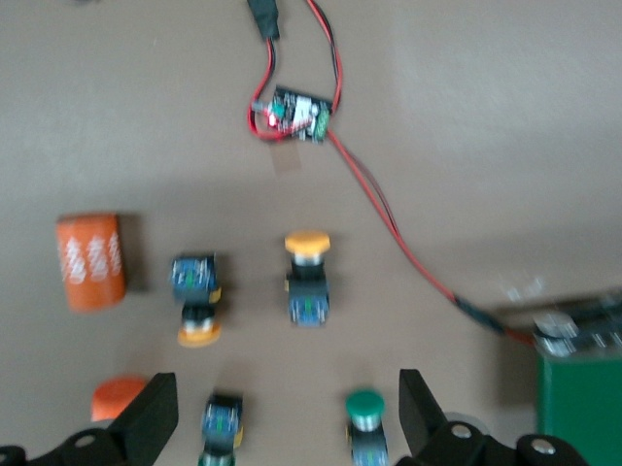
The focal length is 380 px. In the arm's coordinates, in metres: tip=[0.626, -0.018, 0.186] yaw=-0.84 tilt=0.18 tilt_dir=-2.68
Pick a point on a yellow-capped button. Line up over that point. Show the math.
Yellow-capped button: at (307, 243)
Spot straight below the gripper: (310, 261)
Error right in the image ≈ -0.002 m
Error up in the image ≈ 0.015 m
Image right, in the arm's axes = (cos(yaw), sin(yaw)) = (cos(-0.84), sin(-0.84)) = (0.667, -0.745)
Image up, in the arm's axes = (-sin(yaw), cos(yaw)) = (0.745, 0.667)
Move = error right × image right + error up × image up = -0.002 × (0.667, -0.745) + 0.015 × (0.745, 0.667) = (0.010, 0.011) m
Target = tip + move = (0.626, -0.018) + (0.010, 0.011) = (0.636, -0.007) m
Length of the move = √(0.010² + 0.011²) = 0.015 m
Already lined up (within 0.02 m)? 0.015 < 0.02, so yes
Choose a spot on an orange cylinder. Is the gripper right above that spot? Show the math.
Orange cylinder: at (89, 248)
Spot straight below the gripper: (310, 261)
Error right in the image ≈ -0.186 m
Error up in the image ≈ 0.017 m
Image right, in the arm's axes = (cos(yaw), sin(yaw)) = (cos(-0.84), sin(-0.84)) = (0.667, -0.745)
Image up, in the arm's axes = (-sin(yaw), cos(yaw)) = (0.745, 0.667)
Move = error right × image right + error up × image up = -0.186 × (0.667, -0.745) + 0.017 × (0.745, 0.667) = (-0.111, 0.150) m
Target = tip + move = (0.626, -0.018) + (-0.111, 0.150) = (0.515, 0.132) m
Length of the move = √((-0.111)² + 0.150²) = 0.187 m
Lined up (within 0.02 m)? 0.187 ≥ 0.02, so no
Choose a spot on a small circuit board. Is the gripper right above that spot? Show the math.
Small circuit board: at (298, 114)
Spot straight below the gripper: (310, 261)
Error right in the image ≈ -0.007 m
Error up in the image ≈ 0.121 m
Image right, in the arm's axes = (cos(yaw), sin(yaw)) = (cos(-0.84), sin(-0.84)) = (0.667, -0.745)
Image up, in the arm's axes = (-sin(yaw), cos(yaw)) = (0.745, 0.667)
Move = error right × image right + error up × image up = -0.007 × (0.667, -0.745) + 0.121 × (0.745, 0.667) = (0.085, 0.086) m
Target = tip + move = (0.626, -0.018) + (0.085, 0.086) = (0.711, 0.068) m
Length of the move = √(0.085² + 0.086²) = 0.121 m
Lined up (within 0.02 m)? 0.121 ≥ 0.02, so no
